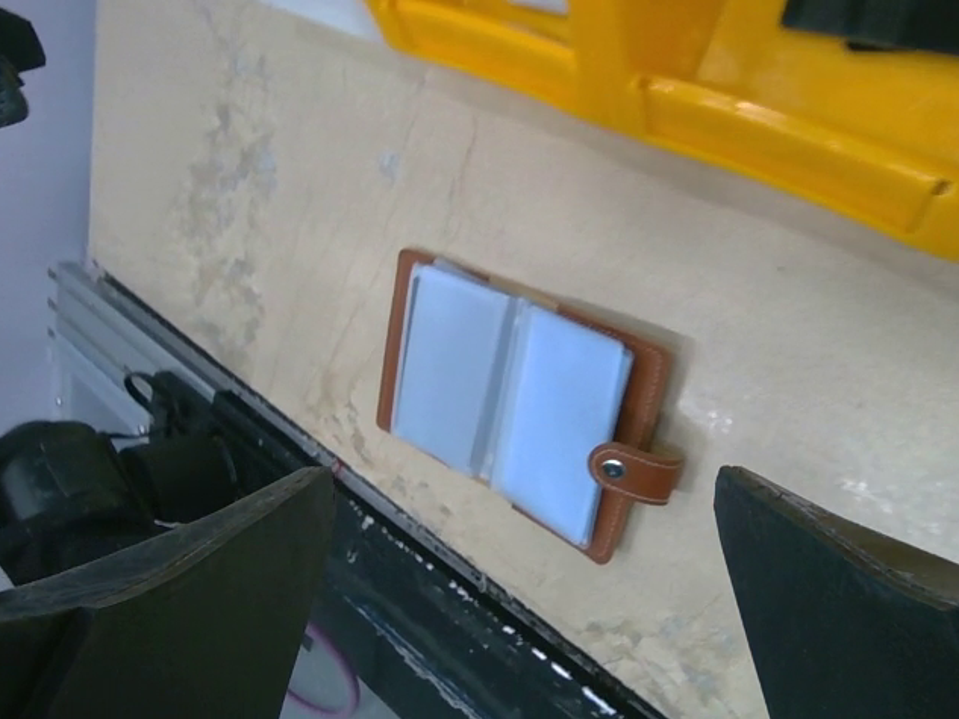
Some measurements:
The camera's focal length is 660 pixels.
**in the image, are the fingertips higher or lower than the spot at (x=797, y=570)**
higher

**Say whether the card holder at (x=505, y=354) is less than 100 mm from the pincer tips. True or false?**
false

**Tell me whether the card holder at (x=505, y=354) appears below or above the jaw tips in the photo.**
above

